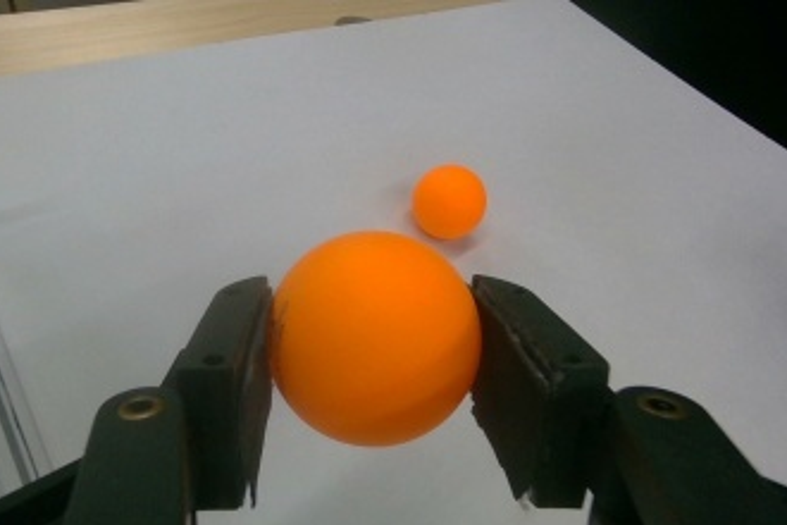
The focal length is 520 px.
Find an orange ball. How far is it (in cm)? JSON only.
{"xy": [451, 194], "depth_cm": 26.5}
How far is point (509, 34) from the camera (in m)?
0.46
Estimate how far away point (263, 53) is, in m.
0.36
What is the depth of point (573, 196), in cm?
33.8
